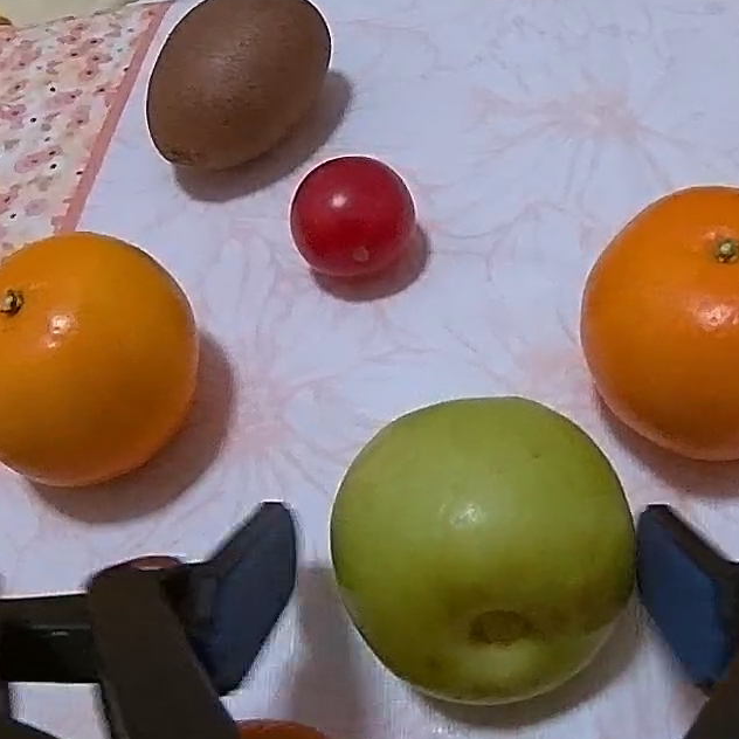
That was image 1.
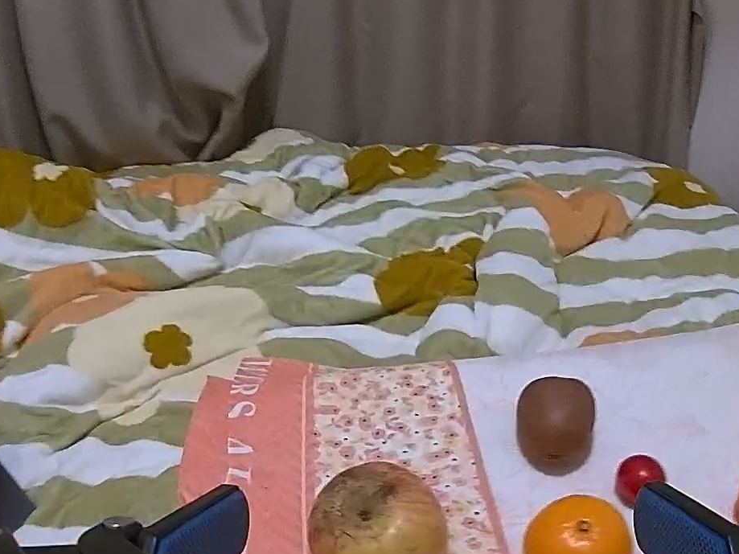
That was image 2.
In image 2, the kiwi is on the right.
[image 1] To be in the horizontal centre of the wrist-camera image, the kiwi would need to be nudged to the right.
